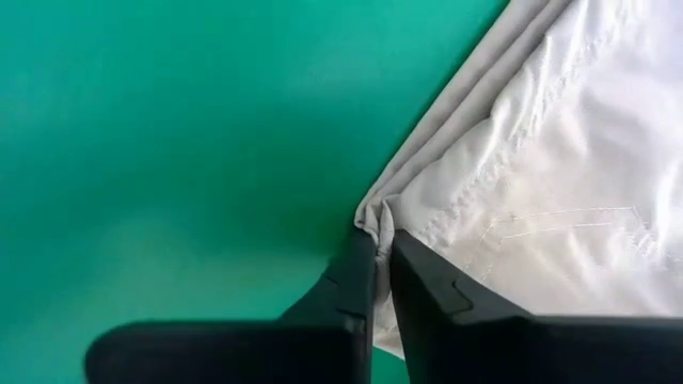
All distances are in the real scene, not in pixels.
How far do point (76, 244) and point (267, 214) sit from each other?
4.5cm

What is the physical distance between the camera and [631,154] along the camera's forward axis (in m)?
0.134

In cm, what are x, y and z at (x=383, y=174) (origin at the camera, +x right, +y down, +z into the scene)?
(1.3, -0.6, 10.7)

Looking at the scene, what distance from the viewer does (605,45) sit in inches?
4.54

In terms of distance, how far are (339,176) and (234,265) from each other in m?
0.039

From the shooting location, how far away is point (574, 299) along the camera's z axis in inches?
5.87

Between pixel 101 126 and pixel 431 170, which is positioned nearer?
pixel 101 126

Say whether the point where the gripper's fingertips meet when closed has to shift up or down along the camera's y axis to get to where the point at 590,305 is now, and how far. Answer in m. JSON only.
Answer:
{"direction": "down", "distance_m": 0.032}

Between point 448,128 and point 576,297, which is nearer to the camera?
point 448,128

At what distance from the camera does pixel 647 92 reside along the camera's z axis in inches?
5.00

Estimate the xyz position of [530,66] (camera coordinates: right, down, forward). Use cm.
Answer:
(5.9, -4.0, 10.8)

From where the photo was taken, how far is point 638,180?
14.0cm

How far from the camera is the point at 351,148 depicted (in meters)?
0.098

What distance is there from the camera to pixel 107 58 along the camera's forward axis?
7.0cm

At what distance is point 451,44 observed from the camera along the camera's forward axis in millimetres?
98

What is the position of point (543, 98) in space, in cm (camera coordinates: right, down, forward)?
(6.7, -3.2, 11.5)

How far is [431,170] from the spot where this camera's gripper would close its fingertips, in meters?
0.031

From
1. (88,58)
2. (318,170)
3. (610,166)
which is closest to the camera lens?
(88,58)

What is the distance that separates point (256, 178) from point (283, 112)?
19 mm

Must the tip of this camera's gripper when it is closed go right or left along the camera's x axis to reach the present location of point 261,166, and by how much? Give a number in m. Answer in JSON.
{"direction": "left", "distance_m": 0.032}

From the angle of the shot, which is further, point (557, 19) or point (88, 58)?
point (557, 19)

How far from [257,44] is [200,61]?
13 mm

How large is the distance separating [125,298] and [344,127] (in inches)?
2.87

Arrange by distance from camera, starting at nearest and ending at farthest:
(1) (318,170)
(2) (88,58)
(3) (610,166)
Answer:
(2) (88,58), (1) (318,170), (3) (610,166)

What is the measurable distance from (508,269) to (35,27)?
152 mm

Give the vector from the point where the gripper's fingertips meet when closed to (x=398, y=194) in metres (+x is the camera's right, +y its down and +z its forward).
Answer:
(0.007, -0.018, 0.000)

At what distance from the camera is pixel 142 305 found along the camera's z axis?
9.1cm
